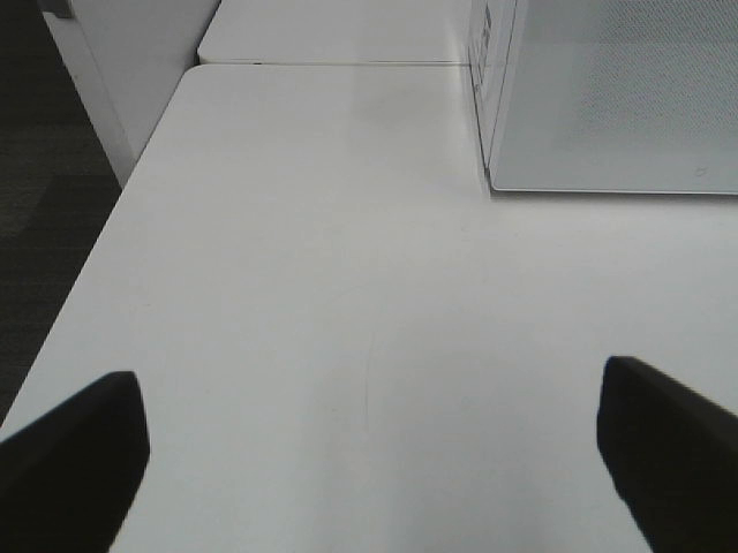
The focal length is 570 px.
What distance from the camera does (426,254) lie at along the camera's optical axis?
486mm

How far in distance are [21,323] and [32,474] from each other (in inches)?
56.22

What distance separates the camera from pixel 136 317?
444 millimetres

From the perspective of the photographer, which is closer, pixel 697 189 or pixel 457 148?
pixel 697 189

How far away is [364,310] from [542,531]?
0.192m

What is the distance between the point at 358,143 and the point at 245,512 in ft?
1.218

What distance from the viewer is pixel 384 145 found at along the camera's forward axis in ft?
1.931

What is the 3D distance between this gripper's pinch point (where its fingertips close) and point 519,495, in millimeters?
272

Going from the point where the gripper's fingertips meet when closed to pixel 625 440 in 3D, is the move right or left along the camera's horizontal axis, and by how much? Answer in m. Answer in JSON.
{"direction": "right", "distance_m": 0.050}

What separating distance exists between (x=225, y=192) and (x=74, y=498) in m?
0.467

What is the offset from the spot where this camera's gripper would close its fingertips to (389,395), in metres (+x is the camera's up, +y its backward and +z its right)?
(-0.069, -0.275, 0.016)

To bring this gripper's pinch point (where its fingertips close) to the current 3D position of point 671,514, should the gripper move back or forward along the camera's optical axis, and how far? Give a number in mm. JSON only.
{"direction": "back", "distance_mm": 24}

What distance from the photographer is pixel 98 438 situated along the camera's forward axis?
101 mm

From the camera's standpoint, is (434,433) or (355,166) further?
(355,166)

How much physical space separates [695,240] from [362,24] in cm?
49.3

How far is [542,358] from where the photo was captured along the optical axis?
0.414m

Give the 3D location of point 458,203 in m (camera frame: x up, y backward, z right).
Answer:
(0.045, -0.528, 0.085)

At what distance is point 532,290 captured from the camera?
457 millimetres

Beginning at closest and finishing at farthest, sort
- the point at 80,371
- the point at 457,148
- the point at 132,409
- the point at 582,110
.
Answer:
the point at 132,409 → the point at 80,371 → the point at 582,110 → the point at 457,148

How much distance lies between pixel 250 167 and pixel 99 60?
161mm

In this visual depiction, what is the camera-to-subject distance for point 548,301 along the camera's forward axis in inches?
17.74

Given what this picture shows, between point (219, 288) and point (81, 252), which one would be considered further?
point (81, 252)

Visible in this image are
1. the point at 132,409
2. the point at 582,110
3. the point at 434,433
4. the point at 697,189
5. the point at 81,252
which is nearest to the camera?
the point at 132,409

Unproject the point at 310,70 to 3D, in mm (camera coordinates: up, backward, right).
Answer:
(218, -689, -68)

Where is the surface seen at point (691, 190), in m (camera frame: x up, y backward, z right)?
(0.054, -0.514, 0.290)

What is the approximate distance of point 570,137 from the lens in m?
0.479

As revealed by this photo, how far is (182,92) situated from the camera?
25.98 inches
